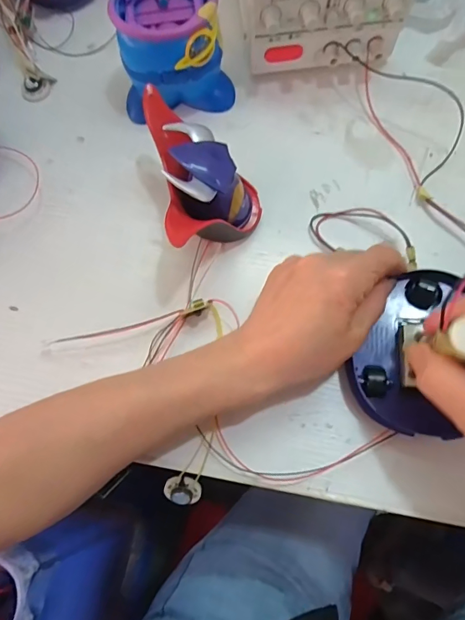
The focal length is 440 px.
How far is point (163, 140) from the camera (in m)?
0.287
